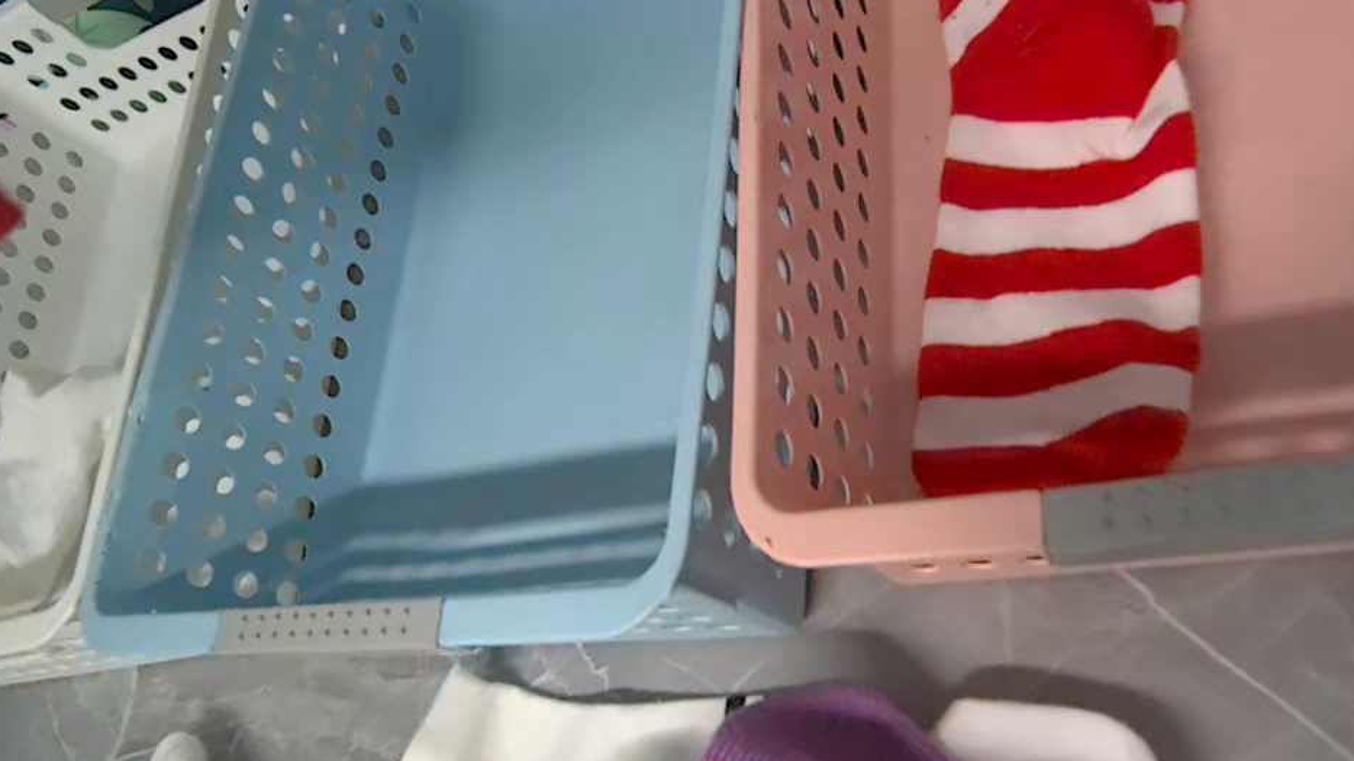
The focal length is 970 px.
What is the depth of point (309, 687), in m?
0.358
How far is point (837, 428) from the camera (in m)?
0.254
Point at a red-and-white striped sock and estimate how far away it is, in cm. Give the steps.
Location: (1060, 326)
Endpoints: (951, 120), (1193, 134)
Apparent size = sqrt((1193 - 951)^2 + (134 - 120)^2) = 242 px
True size: about 7.0 cm
Depth = focal length * true size / apparent size = 970 * 7.0 / 242 = 28.1 cm
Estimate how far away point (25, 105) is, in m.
0.484
